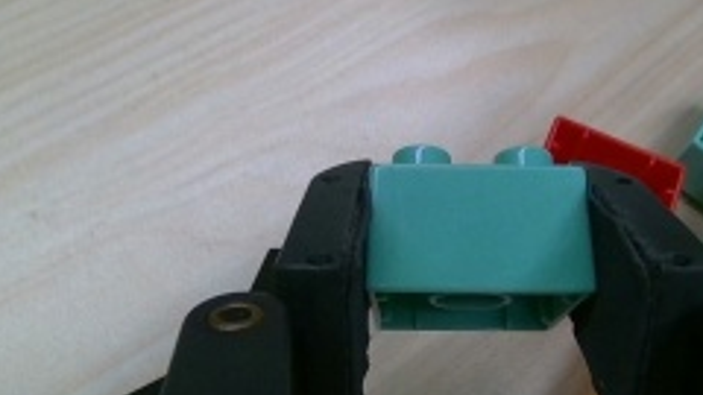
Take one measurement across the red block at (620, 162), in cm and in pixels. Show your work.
Actual size ≈ 3.2 cm
Endpoints: (548, 133), (681, 187)
Apparent size = √((681 - 548)² + (187 - 133)²) = 144 px
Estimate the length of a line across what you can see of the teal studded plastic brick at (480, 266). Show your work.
Actual size ≈ 2.5 cm
Endpoints: (480, 165), (480, 326)
Apparent size = 326 - 165 = 161 px
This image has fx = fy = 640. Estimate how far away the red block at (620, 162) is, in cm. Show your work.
Depth = focal length · actual size / apparent size = 640 · 3.2 / 144 = 14.2 cm
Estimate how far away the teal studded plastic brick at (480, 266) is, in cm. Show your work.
Depth = focal length · actual size / apparent size = 640 · 2.5 / 161 = 9.9 cm
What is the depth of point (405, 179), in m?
0.096
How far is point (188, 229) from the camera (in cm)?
15.6
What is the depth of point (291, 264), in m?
0.076
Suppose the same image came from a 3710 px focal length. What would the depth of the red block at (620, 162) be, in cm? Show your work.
Depth = focal length · actual size / apparent size = 3710 · 3.2 / 144 = 82.4 cm
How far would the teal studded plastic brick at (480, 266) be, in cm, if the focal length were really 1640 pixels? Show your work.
Depth = focal length · actual size / apparent size = 1640 · 2.5 / 161 = 25.5 cm
